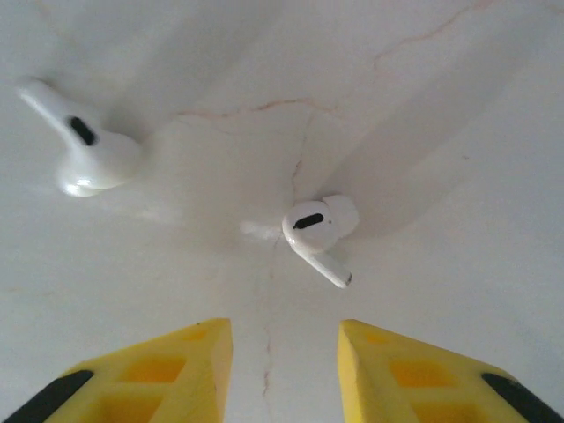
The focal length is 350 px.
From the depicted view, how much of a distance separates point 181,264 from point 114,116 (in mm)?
50

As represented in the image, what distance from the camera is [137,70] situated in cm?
8.8

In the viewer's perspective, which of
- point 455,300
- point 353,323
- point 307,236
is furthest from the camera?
point 455,300

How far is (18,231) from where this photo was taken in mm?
105

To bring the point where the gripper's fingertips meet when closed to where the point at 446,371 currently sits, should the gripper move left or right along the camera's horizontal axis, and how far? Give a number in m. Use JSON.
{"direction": "right", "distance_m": 0.030}

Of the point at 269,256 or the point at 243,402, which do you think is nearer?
the point at 269,256

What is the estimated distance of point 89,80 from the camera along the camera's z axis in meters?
0.088

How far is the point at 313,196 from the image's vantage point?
10.6 centimetres

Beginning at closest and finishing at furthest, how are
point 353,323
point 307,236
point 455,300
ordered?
point 353,323
point 307,236
point 455,300

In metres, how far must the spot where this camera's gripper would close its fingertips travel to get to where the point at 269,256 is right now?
0.028

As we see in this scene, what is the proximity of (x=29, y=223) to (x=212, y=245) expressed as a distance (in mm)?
56

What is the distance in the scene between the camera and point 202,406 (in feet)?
0.212

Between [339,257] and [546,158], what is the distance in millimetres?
70

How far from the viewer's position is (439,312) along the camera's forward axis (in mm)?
130

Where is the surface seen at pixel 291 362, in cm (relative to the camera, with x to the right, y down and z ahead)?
(0.4, 6.0, 13.7)

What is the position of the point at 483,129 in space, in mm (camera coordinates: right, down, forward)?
(59, -24, 100)

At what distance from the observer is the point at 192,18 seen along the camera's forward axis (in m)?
0.084

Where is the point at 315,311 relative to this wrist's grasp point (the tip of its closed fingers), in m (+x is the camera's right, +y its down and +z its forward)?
(0.012, 0.003, 0.032)

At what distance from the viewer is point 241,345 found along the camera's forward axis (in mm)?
131

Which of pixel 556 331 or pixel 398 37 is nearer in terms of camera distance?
pixel 398 37

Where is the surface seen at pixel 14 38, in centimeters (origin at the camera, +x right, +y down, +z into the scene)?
(-6.4, -4.2, 8.3)

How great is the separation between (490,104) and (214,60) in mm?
77

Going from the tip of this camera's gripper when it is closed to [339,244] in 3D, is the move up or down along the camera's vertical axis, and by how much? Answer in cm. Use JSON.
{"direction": "up", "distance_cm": 2.3}

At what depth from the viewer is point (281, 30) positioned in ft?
0.282

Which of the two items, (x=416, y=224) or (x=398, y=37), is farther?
(x=416, y=224)

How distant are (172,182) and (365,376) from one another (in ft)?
0.236
